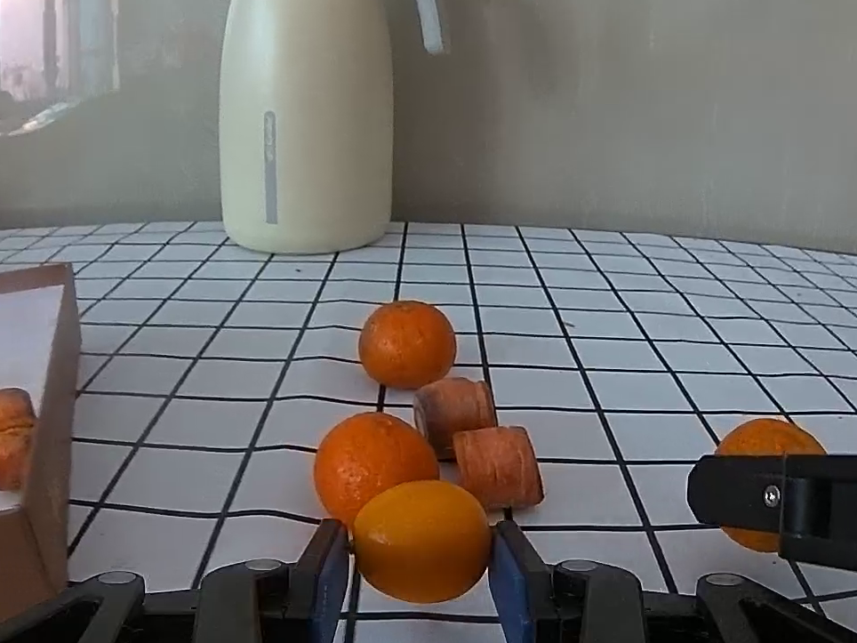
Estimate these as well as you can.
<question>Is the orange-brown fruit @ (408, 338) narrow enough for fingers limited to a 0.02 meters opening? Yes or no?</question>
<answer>no</answer>
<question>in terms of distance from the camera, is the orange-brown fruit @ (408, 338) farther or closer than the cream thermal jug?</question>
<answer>closer</answer>
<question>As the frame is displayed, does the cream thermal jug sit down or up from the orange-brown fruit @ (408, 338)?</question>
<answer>up</answer>
